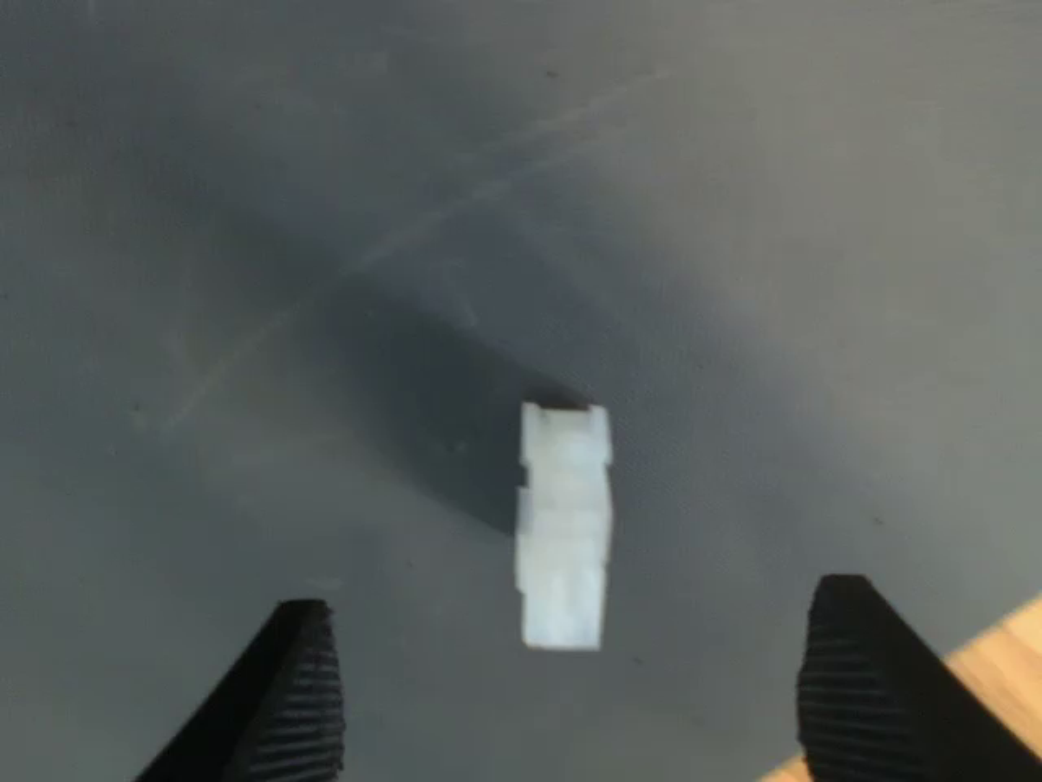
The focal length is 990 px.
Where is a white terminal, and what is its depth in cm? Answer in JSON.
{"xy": [562, 554], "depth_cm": 12.5}
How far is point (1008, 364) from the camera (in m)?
0.137
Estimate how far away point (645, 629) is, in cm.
15.9
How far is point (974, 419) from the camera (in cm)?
14.1
